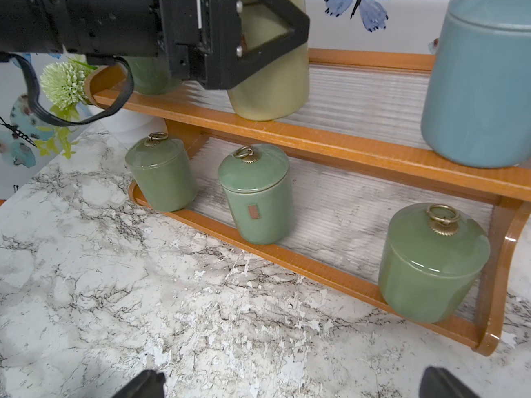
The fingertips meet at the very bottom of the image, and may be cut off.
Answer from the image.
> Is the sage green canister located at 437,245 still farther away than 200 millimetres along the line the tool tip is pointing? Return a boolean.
False
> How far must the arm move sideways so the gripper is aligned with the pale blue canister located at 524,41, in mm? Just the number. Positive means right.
+104
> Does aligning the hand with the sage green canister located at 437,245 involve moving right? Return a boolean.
True
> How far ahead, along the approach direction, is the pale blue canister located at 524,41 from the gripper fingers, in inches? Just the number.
3.4
